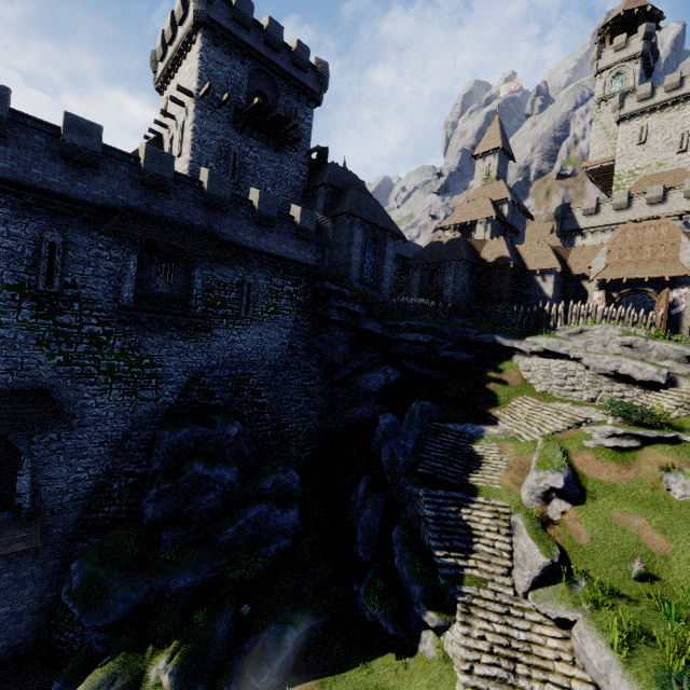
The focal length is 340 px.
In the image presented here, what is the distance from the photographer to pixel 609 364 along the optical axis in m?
21.4

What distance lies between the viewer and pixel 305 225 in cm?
2281

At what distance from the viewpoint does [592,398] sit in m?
22.1

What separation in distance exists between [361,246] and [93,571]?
24.6 m

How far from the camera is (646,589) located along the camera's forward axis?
11.9 metres

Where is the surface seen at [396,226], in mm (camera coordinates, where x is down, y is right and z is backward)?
(-10324, 4479, -30172)

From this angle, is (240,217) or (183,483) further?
(240,217)

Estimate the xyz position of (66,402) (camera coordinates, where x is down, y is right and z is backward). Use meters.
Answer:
(2.65, -12.80, -15.84)

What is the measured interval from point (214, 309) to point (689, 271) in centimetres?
3285

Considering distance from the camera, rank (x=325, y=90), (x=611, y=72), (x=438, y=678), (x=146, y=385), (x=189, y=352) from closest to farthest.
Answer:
(x=438, y=678)
(x=146, y=385)
(x=189, y=352)
(x=325, y=90)
(x=611, y=72)

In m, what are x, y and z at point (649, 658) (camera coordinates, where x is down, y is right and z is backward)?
(8.48, 8.25, -9.34)

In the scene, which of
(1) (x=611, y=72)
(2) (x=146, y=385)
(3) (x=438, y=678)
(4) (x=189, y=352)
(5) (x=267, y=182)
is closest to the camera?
(3) (x=438, y=678)

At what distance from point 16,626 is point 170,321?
14.9 m

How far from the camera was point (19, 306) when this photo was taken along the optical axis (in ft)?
47.8

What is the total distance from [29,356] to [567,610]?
22821 mm

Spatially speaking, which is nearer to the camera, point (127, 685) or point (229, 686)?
point (127, 685)

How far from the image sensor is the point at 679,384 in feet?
64.7

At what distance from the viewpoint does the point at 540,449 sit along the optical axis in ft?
55.5

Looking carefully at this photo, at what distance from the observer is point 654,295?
26.8m

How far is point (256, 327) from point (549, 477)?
17592 mm

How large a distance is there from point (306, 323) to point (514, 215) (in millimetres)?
30675

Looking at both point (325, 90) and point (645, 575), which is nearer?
point (645, 575)

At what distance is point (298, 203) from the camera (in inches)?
1176
